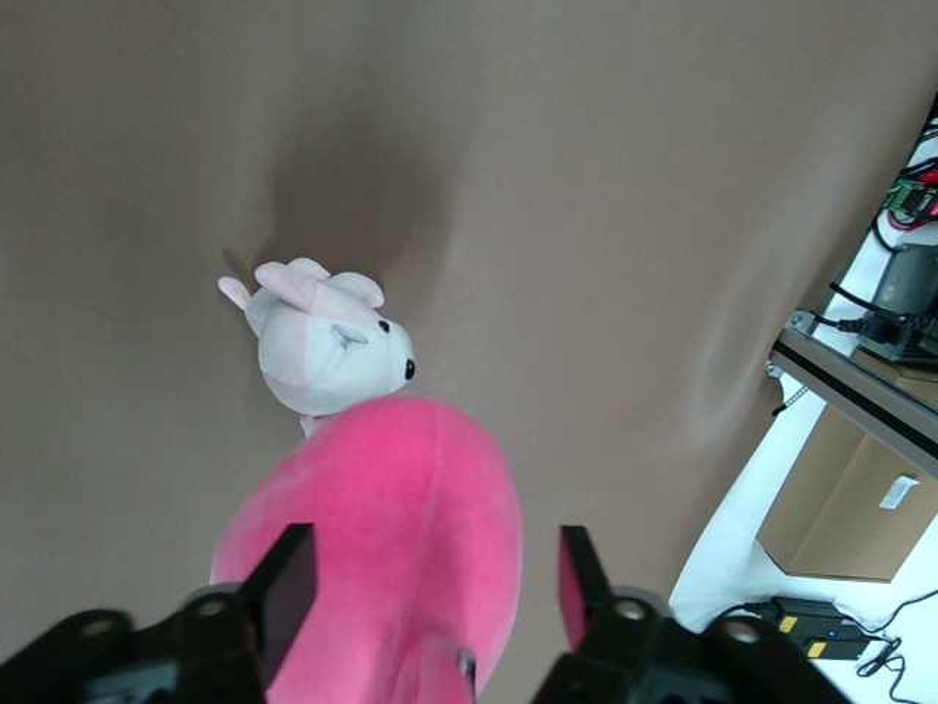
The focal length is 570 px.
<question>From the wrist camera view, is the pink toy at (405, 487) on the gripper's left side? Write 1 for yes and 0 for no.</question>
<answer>1</answer>
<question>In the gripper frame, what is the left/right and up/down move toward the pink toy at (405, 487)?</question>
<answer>Move 1.1 centimeters to the left and 2.0 centimeters up.</answer>
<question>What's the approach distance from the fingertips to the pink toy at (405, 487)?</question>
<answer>1.7 centimeters along the approach axis.</answer>
